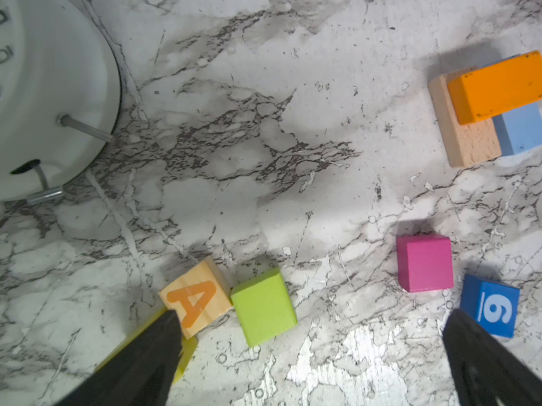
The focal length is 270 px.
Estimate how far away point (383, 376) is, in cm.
17.6
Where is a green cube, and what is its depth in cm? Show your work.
Pixel: (260, 299)
Opposite edges: (238, 317), (289, 297)
Apparent size = sqrt((289 - 238)**2 + (317 - 297)**2) = 55 px
Physical size ~ 3.0 cm
Depth = focal length * physical size / apparent size = 270 * 3.0 / 55 = 14.7 cm
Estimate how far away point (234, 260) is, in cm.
16.8
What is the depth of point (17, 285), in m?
0.152
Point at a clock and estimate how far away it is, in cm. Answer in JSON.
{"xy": [16, 78], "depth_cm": 10.9}
